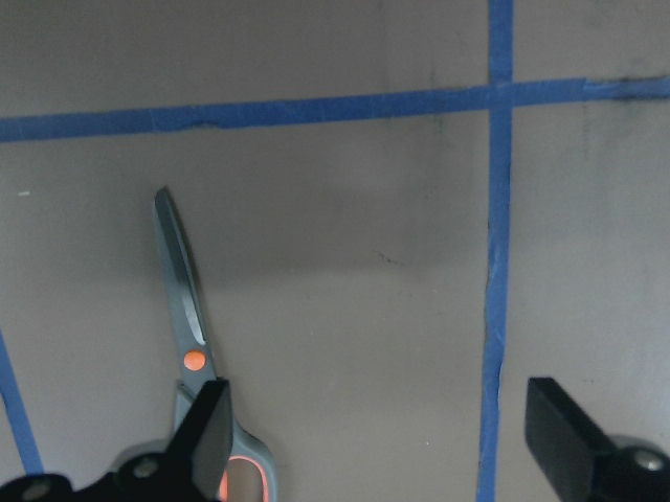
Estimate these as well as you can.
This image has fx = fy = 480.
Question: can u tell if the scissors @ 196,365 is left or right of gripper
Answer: left

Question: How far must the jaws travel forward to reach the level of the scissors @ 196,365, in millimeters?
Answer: 67

